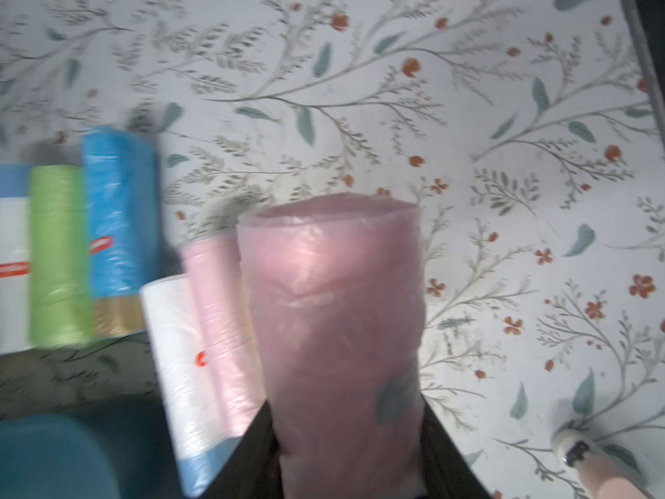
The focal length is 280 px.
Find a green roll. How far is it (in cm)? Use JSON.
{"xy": [61, 310], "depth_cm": 21.3}
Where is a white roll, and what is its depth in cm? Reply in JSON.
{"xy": [203, 448], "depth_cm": 19.6}
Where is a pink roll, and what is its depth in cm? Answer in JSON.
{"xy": [211, 257], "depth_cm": 19.9}
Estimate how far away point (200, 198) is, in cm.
25.3
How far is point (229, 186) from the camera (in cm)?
25.0
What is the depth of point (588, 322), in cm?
20.6
